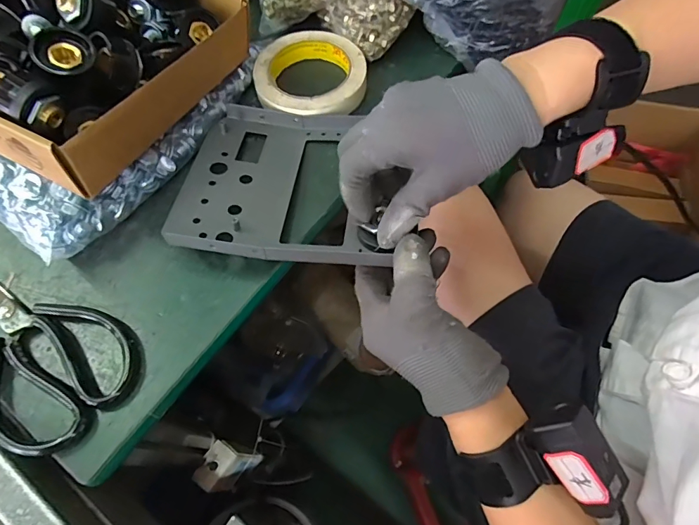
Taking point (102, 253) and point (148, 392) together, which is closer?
point (148, 392)

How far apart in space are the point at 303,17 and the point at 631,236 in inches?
17.90

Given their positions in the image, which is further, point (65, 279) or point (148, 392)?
point (65, 279)

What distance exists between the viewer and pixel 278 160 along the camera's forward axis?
36.6 centimetres

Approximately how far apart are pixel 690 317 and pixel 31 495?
0.424m

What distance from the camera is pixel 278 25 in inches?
17.32

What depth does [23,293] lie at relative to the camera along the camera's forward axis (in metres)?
0.318

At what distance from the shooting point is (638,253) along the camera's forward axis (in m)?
0.485

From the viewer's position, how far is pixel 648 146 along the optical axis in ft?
3.010

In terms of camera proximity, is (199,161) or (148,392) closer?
(148,392)

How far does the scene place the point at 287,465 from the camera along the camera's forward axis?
0.895 m

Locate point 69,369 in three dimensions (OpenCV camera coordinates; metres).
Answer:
(-0.195, 0.074, 0.292)

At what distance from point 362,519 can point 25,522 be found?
77.2cm

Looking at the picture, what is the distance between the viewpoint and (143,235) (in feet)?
1.118

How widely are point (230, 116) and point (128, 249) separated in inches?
5.82

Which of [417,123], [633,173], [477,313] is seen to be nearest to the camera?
[417,123]

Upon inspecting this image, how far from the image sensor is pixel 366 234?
0.986ft

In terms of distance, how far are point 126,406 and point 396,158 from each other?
0.244 meters

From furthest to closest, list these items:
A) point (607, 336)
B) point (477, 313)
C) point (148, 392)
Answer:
point (607, 336) > point (477, 313) > point (148, 392)

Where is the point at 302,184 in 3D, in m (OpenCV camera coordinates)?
(-0.041, -0.067, 0.364)

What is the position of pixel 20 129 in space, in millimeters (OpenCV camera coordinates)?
(-204, -83, 259)

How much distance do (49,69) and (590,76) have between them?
1.102ft

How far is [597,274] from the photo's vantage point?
0.486m
